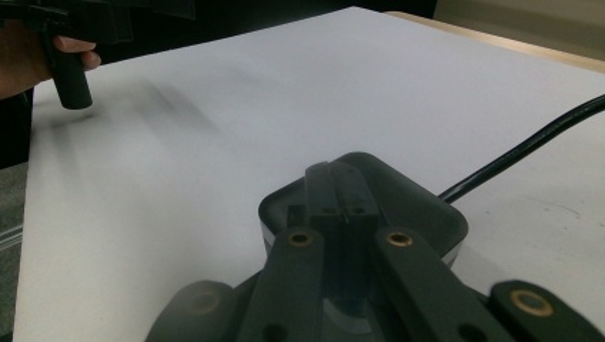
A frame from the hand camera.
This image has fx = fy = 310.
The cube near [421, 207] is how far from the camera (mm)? around 110 mm
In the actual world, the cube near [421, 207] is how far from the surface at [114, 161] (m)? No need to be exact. around 0.23 m
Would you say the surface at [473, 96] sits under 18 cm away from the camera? nope
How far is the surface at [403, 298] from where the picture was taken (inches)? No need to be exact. around 2 in
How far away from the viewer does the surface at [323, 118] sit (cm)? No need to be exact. around 27 cm
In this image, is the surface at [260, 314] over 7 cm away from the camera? nope
